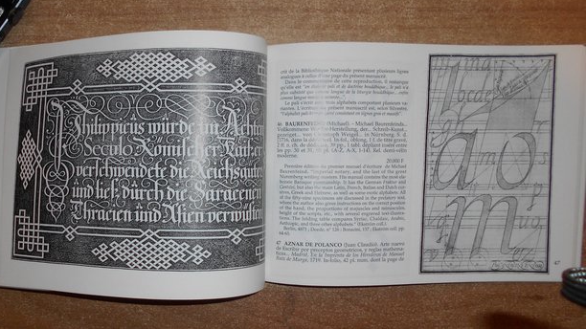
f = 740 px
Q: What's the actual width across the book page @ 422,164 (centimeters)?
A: around 20.1 cm
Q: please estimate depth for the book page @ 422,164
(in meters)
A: around 0.467 m
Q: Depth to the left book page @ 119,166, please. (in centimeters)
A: around 44.8 cm
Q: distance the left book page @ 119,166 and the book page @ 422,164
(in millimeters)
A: around 191 mm
